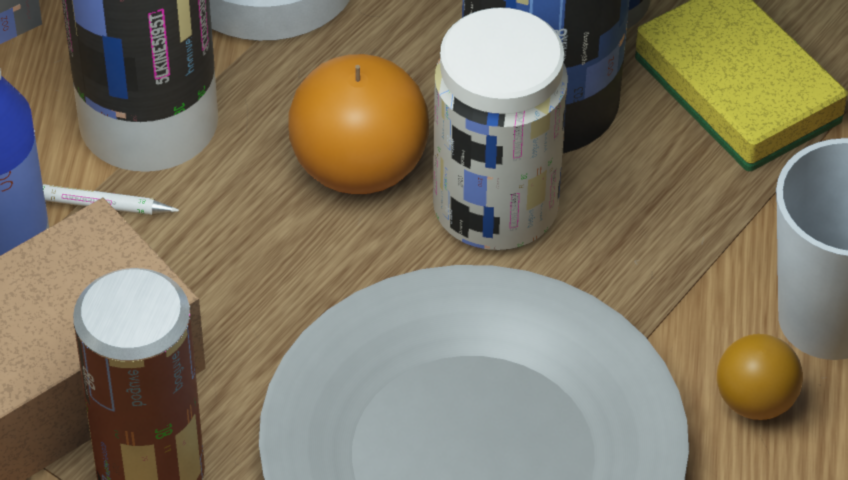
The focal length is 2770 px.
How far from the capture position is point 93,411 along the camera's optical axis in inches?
50.89

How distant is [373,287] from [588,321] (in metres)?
0.111

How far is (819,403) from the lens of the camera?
54.91 inches

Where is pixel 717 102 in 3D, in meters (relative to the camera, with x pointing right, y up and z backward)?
(0.158, 0.074, -1.486)

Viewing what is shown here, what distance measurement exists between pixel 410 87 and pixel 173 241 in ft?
0.488

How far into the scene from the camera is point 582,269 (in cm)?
144.6

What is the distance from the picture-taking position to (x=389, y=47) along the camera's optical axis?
1.545 m

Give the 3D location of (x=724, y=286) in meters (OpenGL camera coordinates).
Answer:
(0.157, -0.024, -1.442)

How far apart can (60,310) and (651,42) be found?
372 millimetres

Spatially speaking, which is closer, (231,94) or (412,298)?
(412,298)

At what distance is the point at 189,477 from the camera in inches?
52.58

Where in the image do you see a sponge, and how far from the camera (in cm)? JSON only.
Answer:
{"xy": [741, 78], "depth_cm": 149.7}

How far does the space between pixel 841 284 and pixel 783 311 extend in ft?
0.202

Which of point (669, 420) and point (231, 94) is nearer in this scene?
point (669, 420)

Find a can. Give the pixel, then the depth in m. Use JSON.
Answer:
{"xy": [139, 377], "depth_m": 1.256}

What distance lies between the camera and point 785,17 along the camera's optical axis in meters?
1.561

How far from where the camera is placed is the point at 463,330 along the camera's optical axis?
140.9 cm

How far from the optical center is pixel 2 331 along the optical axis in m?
1.343
